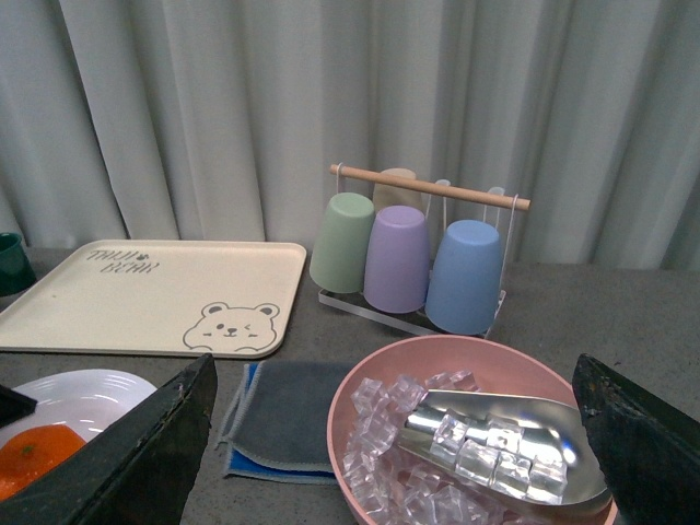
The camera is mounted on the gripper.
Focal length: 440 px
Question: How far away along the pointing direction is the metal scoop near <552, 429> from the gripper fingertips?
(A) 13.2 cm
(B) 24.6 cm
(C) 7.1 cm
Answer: A

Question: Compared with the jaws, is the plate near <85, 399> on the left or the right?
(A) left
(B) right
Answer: A

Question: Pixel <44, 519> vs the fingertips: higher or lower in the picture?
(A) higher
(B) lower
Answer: B

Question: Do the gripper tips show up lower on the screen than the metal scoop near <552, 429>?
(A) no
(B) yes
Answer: A

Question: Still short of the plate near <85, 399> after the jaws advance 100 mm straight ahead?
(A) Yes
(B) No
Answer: A

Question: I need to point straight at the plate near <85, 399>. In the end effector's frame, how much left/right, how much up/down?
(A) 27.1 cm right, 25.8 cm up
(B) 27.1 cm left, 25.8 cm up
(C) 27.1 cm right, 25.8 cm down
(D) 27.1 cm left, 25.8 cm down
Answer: D

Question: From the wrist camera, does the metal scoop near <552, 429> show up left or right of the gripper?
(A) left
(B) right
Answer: B

